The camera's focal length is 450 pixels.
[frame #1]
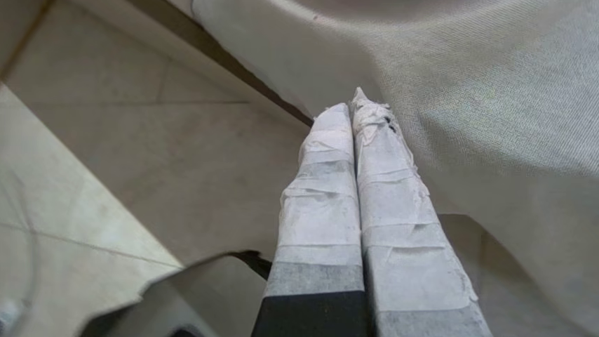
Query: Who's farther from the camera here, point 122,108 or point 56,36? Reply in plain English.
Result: The more distant is point 56,36.
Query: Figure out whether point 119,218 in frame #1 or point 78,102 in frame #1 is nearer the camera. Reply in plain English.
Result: That's point 119,218 in frame #1.
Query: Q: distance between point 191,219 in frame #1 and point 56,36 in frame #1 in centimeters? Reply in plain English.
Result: That's roughly 81.3 cm.
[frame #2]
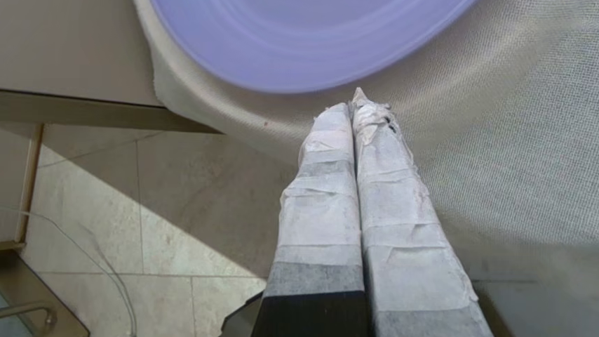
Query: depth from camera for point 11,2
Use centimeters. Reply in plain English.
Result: Close to 22.9 cm.
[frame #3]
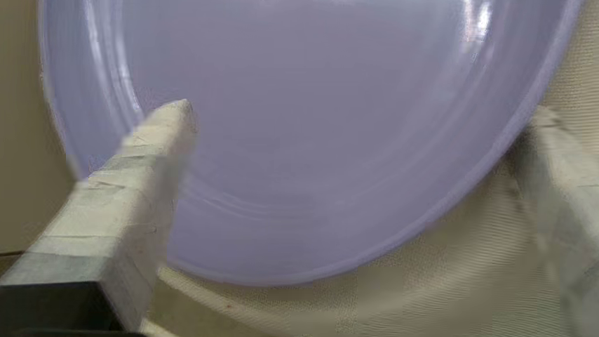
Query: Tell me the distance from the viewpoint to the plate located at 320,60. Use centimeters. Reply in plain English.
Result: Maybe 16.3 cm.
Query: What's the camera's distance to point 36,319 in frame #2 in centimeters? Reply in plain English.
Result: Looks like 124.5 cm.
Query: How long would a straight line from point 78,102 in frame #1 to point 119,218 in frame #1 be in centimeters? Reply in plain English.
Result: About 38.6 cm.
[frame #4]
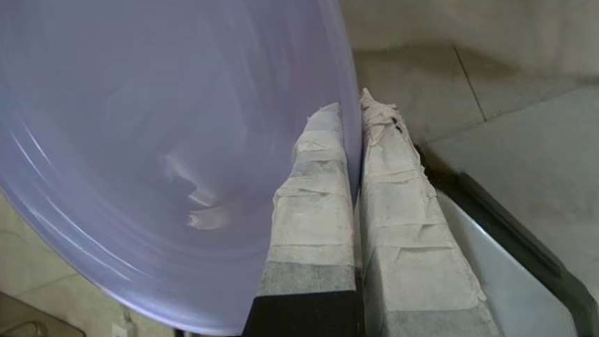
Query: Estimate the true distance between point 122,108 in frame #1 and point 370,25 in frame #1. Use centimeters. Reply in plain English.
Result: roughly 98.9 cm
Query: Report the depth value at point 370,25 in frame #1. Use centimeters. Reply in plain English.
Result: About 20.3 cm from the camera.
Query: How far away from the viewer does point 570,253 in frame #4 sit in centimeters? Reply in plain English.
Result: 57.4 cm or so.
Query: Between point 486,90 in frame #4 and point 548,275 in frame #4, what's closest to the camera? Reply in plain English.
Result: Point 548,275 in frame #4 is in front.
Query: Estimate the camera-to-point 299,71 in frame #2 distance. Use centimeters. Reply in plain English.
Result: Somewhere near 18.0 cm.
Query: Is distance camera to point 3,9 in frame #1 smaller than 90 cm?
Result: no
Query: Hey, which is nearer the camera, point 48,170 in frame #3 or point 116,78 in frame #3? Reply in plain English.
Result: Closer: point 116,78 in frame #3
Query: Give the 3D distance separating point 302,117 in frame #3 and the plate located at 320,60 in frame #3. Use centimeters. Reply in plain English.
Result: Straight line: 2.2 cm.
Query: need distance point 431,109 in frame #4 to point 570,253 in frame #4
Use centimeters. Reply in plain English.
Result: 26.0 cm
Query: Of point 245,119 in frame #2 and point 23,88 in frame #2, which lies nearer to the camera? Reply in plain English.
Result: Point 245,119 in frame #2, I think.
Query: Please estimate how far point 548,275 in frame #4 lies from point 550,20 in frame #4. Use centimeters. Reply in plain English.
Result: I'd say 24.8 cm.
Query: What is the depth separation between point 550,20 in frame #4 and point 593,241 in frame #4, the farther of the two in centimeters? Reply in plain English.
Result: About 32.1 cm further away.
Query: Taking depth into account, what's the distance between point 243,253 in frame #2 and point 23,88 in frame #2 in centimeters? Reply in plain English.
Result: 70.2 cm
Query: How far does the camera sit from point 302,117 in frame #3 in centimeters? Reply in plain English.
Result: About 16.6 cm from the camera.
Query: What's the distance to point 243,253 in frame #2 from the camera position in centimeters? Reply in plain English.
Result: Depth: 91.5 cm.
